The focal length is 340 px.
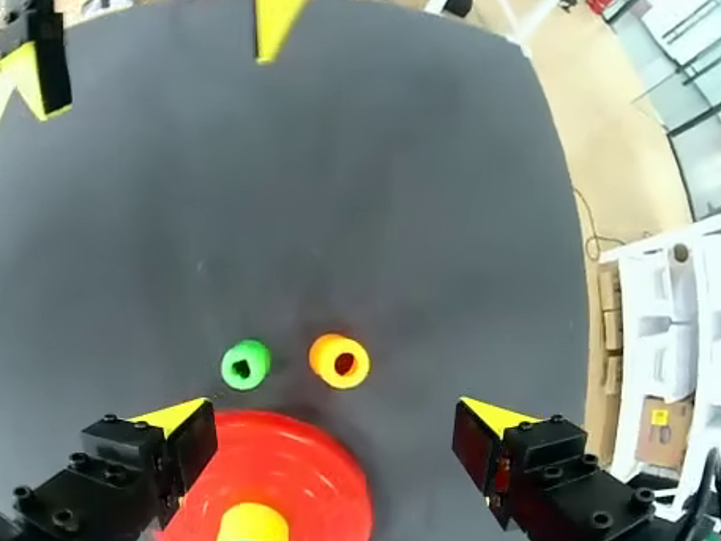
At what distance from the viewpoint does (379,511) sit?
0.692 feet

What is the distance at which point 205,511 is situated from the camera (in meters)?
0.165

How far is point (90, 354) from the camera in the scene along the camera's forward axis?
18.8 cm

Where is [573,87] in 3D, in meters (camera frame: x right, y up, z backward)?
(1.289, 1.120, -1.485)

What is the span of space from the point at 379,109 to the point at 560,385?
30.5 centimetres

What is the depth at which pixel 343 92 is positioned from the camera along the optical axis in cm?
27.1

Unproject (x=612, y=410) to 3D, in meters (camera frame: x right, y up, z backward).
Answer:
(1.223, -0.647, -1.152)

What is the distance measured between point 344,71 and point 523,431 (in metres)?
0.313

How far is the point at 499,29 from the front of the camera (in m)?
1.412

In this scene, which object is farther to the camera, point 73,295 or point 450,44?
point 450,44

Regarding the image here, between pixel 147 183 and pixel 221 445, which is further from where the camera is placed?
pixel 147 183

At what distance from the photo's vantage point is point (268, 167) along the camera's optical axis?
0.799ft

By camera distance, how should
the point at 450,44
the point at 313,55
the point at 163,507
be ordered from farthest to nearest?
1. the point at 450,44
2. the point at 313,55
3. the point at 163,507

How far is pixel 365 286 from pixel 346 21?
0.959 ft

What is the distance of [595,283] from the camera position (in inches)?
48.64

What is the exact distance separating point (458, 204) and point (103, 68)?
39.4cm

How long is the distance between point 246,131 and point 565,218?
31.4 cm

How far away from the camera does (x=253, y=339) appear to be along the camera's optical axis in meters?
0.219

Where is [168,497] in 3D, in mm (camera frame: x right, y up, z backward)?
(-48, -57, -59)

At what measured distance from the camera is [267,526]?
0.156 m

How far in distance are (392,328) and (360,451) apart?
0.095 metres

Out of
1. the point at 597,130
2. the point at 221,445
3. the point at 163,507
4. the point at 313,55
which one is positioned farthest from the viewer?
the point at 597,130

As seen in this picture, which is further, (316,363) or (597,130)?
(597,130)
